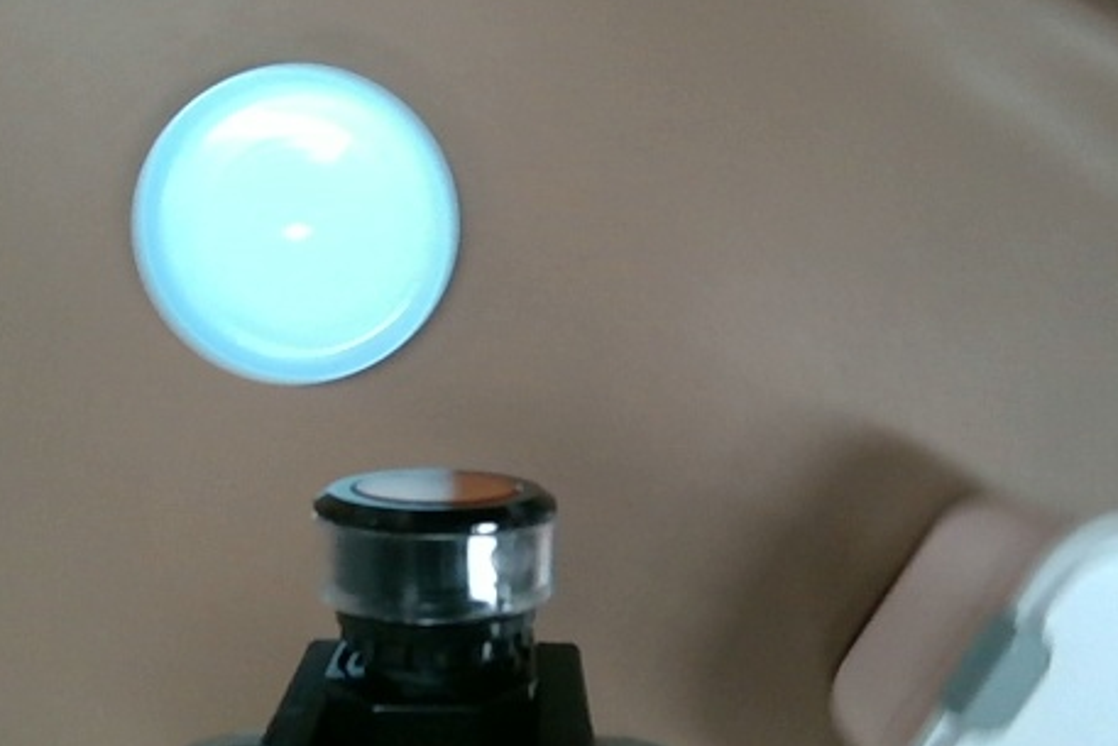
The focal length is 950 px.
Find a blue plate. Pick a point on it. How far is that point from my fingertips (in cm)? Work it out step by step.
Where the fingertips would meet: at (440, 728), depth ≈ 16.4 cm
Blue plate: at (292, 201), depth ≈ 56.9 cm
Ahead = object depth - fingertip depth = 56.9 - 16.4 = 40.5 cm
Right of the fingertips ≈ -11.4 cm
Down from the fingertips ≈ -16.3 cm
Total distance = √(ahead² + right² + down²) = √(40.5² + (-11.4)² + (-16.3)²) = 45.1 cm
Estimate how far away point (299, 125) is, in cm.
56.2
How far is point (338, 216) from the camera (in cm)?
57.2
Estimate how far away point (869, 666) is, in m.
0.61
